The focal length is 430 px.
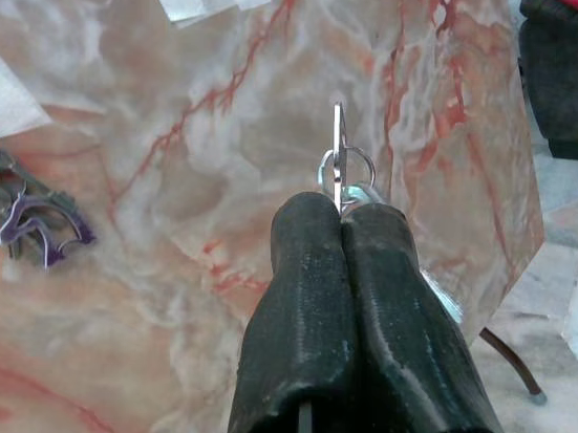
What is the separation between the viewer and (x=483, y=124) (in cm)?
63.1

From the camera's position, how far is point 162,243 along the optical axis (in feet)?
1.234

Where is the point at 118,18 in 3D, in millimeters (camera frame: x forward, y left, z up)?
(320, 129, 149)

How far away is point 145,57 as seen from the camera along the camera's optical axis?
33.6 cm

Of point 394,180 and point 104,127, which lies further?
point 394,180

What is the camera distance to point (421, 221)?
0.584m

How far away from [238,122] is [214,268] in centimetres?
14.1

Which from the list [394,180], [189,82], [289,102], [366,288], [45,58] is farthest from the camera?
[394,180]

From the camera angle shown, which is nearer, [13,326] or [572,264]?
[13,326]

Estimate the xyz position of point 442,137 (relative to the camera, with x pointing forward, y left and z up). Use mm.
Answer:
(577, -211, 108)

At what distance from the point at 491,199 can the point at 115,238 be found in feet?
1.917

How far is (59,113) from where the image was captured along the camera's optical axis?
12.11 inches

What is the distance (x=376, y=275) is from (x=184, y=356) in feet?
1.265

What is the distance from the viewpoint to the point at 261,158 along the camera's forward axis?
41.6 centimetres

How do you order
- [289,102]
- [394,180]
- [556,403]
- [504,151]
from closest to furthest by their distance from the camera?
[289,102]
[394,180]
[504,151]
[556,403]

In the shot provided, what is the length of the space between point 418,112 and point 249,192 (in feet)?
0.857

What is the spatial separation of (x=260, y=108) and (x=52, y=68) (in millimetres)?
173

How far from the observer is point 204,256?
404 mm

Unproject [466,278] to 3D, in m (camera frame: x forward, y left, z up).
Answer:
(0.688, -0.290, -0.102)

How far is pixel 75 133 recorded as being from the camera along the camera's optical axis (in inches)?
12.47

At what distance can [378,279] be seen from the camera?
6.7 centimetres

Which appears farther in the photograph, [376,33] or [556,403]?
[556,403]
